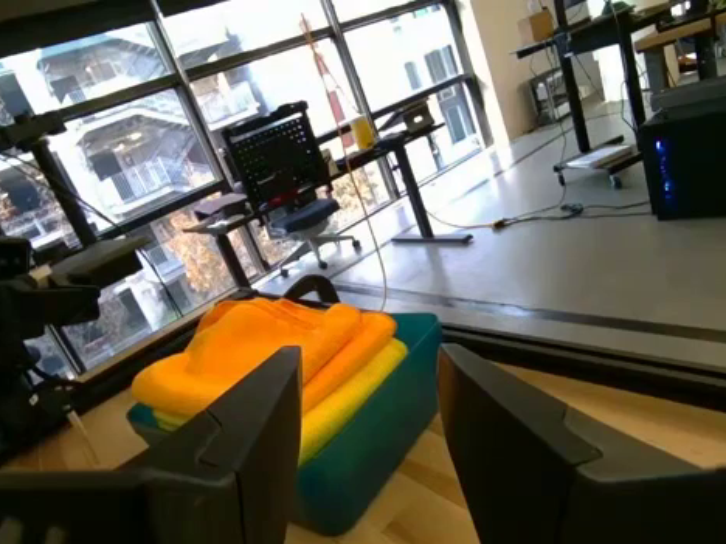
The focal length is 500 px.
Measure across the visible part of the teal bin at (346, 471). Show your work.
True size: about 17.3 cm
Edges: (313, 528), (438, 325)
Size in pixels = sqrt((438 - 313)^2 + (528 - 325)^2) = 238 px
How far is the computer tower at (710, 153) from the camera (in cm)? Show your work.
True size: about 51.1 cm
Edges: (707, 107), (714, 216)
Size in pixels = sqrt((714 - 707)^2 + (216 - 107)^2) = 109 px
Depth = focal length * true size / size in pixels = 500 * 51.1 / 109 = 234.4 cm
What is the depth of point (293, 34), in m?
3.958
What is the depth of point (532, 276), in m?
2.488
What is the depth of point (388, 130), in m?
3.157
